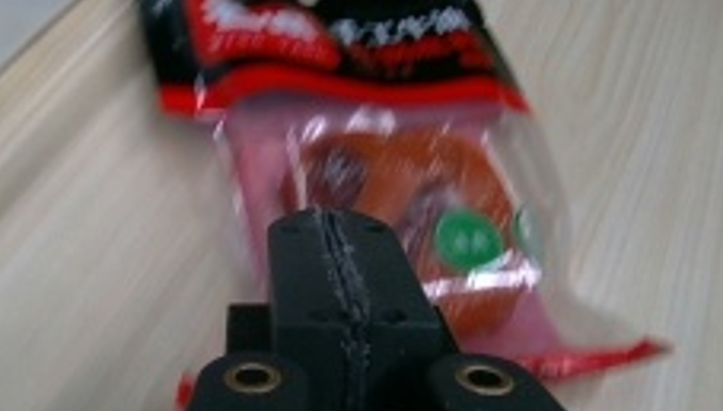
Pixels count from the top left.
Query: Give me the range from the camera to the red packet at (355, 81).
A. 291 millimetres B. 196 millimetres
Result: B
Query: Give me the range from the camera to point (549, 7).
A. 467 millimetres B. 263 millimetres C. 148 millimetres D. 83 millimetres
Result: B
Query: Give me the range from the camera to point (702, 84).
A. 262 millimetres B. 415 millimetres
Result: A
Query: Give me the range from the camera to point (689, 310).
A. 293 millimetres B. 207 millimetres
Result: B
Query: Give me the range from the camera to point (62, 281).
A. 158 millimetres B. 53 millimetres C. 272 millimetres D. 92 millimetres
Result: A
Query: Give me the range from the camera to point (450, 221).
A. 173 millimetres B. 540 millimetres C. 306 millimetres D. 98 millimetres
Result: A
